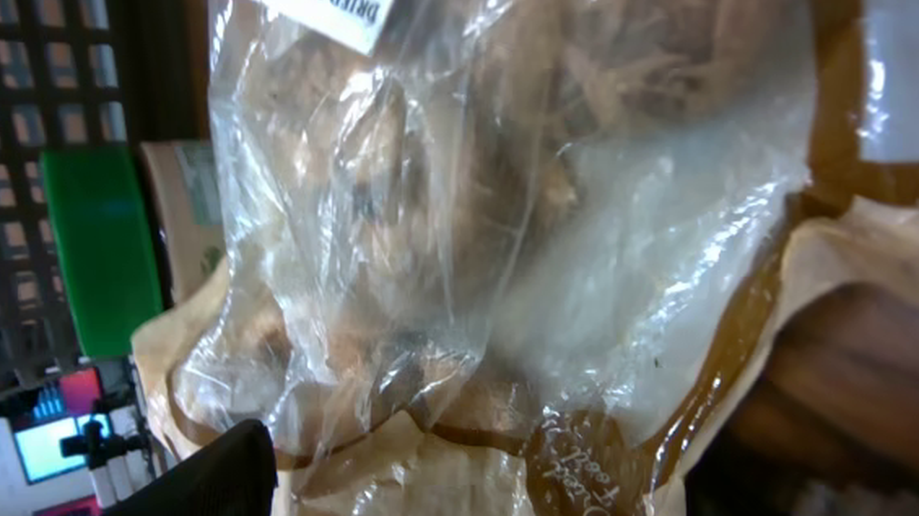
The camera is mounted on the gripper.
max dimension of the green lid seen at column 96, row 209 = 2.6 in
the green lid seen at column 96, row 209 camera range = 6.2 in
